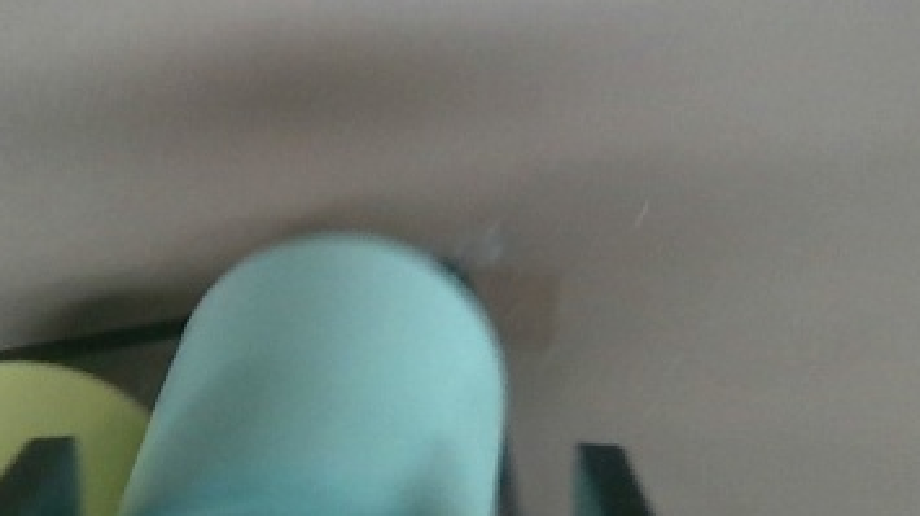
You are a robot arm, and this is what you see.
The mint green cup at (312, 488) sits 1.4 centimeters from the gripper's fingertips.
